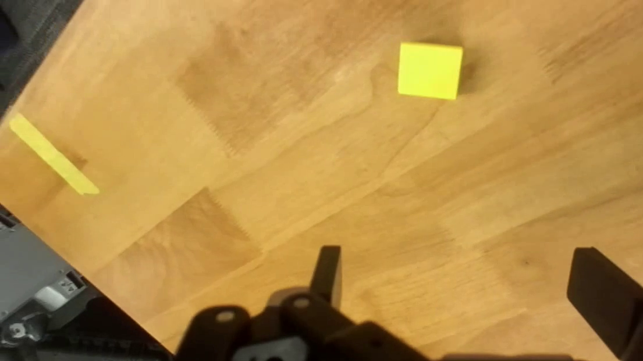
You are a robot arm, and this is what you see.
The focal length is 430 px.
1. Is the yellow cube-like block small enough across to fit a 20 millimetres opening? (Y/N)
N.
